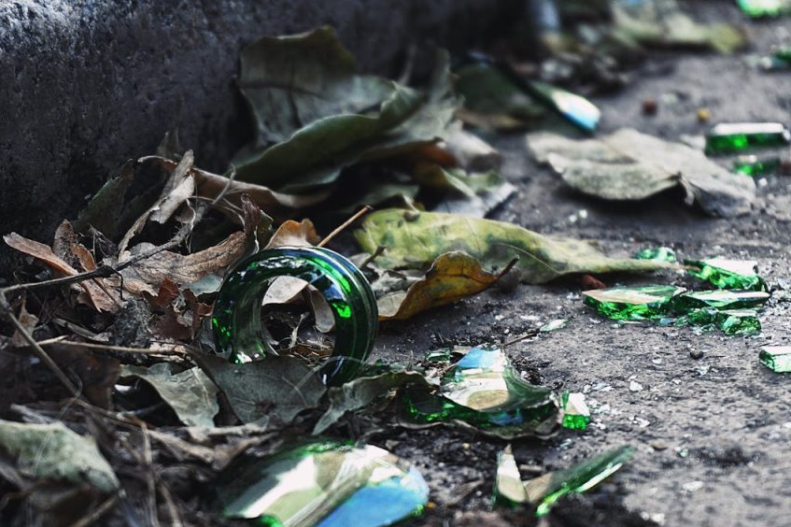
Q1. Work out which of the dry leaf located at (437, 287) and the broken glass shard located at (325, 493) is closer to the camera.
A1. broken glass shard

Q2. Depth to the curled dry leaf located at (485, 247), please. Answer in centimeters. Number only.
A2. 35.1

